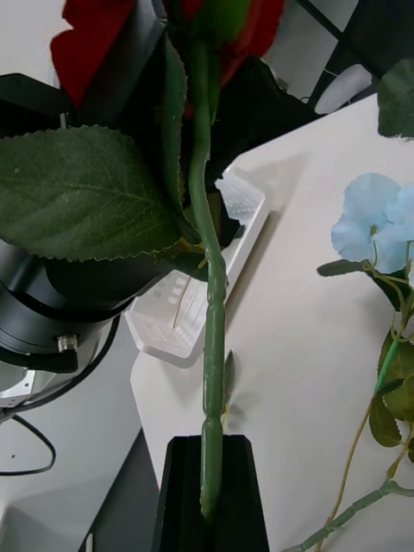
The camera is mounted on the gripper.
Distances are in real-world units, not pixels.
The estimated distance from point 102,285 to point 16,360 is six centimetres.
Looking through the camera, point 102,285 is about sixteen centimetres away.
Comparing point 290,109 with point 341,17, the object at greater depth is point 341,17.
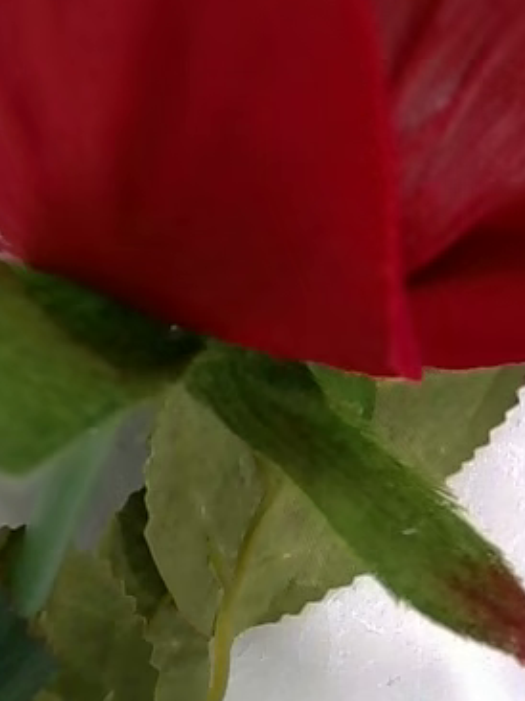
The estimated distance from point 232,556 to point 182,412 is two centimetres.
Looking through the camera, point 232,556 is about nine centimetres away.
